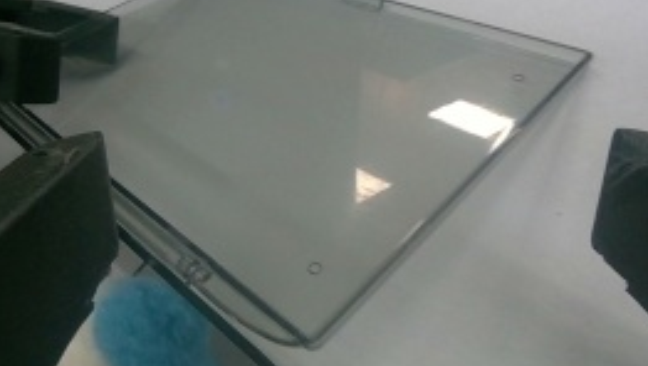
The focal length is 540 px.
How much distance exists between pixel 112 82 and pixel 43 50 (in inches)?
2.57

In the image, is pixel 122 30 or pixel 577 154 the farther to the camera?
pixel 122 30

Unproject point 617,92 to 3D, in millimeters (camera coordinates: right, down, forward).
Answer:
(85, -26, 156)

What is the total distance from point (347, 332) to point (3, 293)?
0.315 feet

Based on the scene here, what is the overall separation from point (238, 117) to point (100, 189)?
11.8 centimetres

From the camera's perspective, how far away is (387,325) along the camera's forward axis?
0.464 feet

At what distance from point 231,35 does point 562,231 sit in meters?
0.156

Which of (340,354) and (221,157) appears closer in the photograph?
(340,354)

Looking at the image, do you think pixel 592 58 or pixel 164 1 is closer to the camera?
pixel 592 58

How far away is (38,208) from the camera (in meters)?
0.070

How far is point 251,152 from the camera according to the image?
0.624ft

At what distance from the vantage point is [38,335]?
0.231ft

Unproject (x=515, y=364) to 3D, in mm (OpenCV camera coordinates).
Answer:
(44, 42, 127)

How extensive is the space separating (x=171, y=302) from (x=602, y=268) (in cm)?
10.2

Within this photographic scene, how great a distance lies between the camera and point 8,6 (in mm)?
221

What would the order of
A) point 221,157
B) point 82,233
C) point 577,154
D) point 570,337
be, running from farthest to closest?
1. point 221,157
2. point 577,154
3. point 570,337
4. point 82,233

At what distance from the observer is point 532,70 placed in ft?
0.557

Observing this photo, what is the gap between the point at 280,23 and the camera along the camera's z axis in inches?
8.85

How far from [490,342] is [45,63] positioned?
16.1 cm

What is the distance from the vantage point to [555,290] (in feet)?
0.437

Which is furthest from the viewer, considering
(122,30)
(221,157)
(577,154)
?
(122,30)

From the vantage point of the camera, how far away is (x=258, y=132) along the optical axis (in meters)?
0.194

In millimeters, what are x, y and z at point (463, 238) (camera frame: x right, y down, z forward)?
(38, 15, 148)
